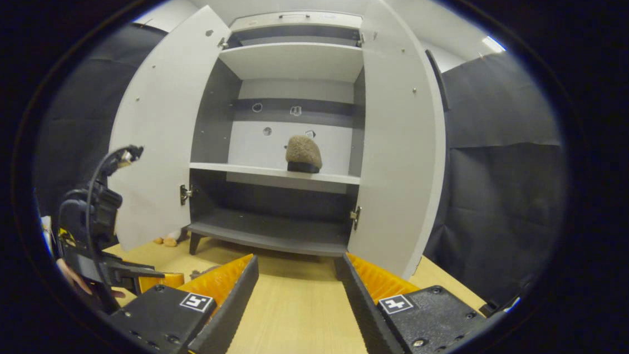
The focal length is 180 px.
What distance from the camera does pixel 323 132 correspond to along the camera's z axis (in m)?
0.66

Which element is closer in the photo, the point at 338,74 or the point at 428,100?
the point at 428,100

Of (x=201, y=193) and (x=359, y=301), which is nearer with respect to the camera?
(x=359, y=301)

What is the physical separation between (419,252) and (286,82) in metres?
0.77

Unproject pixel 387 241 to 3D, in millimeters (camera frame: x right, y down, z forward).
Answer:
(101, 96, 213)

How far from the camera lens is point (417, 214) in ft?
0.52

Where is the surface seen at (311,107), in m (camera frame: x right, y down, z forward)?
(-0.005, -0.309, 0.650)

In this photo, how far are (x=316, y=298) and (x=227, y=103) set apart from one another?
0.77 metres

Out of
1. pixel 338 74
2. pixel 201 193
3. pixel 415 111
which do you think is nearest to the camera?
pixel 415 111

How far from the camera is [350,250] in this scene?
36.7cm

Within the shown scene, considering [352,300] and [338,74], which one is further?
[338,74]

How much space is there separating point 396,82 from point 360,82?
1.145 ft

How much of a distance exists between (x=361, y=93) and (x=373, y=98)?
0.21 meters

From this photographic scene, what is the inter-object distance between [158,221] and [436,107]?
54.3cm

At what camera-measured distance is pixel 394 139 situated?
9.40 inches

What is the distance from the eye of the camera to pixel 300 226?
0.53 m

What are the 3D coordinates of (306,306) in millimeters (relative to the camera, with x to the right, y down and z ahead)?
(-10, 322, 292)

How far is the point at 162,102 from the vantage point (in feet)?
0.82

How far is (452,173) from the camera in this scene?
2.797 ft

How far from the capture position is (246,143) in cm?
66.4

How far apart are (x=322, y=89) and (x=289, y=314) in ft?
2.70

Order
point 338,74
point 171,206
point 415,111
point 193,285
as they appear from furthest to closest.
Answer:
point 338,74 → point 171,206 → point 415,111 → point 193,285

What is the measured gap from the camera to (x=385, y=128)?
27.4cm
